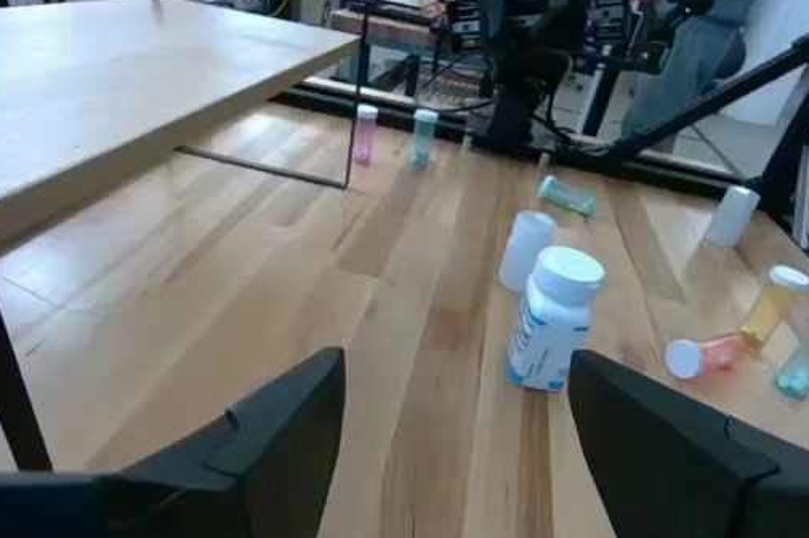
which direction does the white jar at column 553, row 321 have to move sideways to be centered in the pic?
Answer:
left
is a 0.021m opening between the fingers wide enough for the white jar? Reply YES or NO.
Answer:
NO
